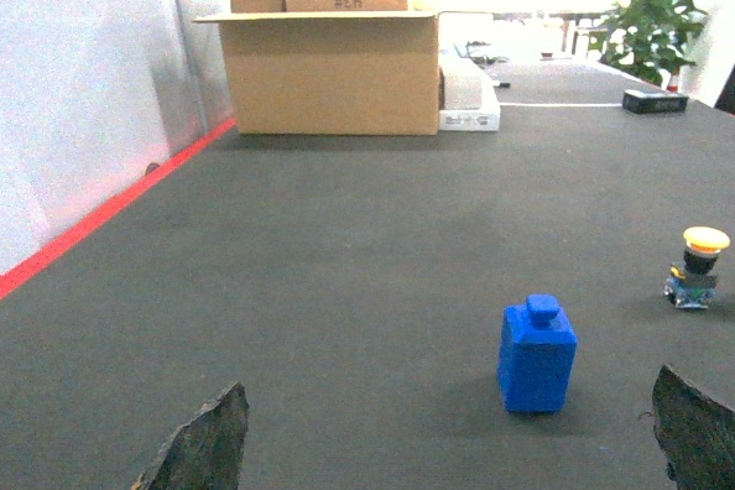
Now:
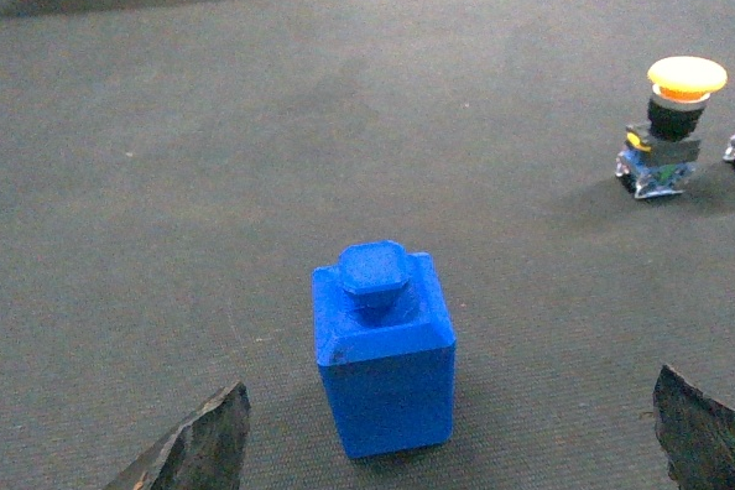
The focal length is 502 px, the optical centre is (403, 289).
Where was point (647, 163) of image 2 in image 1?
[683, 286]
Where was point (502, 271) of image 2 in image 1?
[590, 336]
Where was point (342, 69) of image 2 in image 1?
[477, 208]
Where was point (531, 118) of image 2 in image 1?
[609, 253]
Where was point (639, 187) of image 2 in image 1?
[678, 300]
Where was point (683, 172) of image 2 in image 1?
[707, 295]
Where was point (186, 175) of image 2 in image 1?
[386, 261]
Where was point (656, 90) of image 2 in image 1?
[688, 244]
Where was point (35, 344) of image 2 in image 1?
[320, 339]
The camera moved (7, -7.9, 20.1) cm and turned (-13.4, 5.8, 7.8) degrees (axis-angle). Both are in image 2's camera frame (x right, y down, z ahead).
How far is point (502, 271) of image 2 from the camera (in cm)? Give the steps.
Match in image 1: (590, 336)
Lens distortion: small
Without the rotation = (590, 336) rotated by (13.4, -5.8, -7.8) degrees = (532, 197)
Disparity in y = 197 - 271 = -74 px
Pixels from centre = 197 - 289 = -92 px
Depth = (focal length * move down - pixels from centre * move ahead) / disparity = (502 * (-7.9) - (-92) * 20.1) / (-74) = (-3965.8 - (-1849.2)) / (-74) = -2116.6 / (-74) = 28.6 cm
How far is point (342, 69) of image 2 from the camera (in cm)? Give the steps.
Match in image 1: (477, 208)
Lens distortion: small
Without the rotation = (477, 208) rotated by (13.4, -5.8, -7.8) degrees = (408, 75)
Disparity in x = 408 - 342 = 66 px
Pixels from centre = 408 - 403 = 5 px
Depth = (focal length * move right - pixels from centre * move ahead) / disparity = (502 * 7 - 5 * 20.1) / 66 = (3514 - 100.5) / 66 = 3413.5 / 66 = 51.7 cm
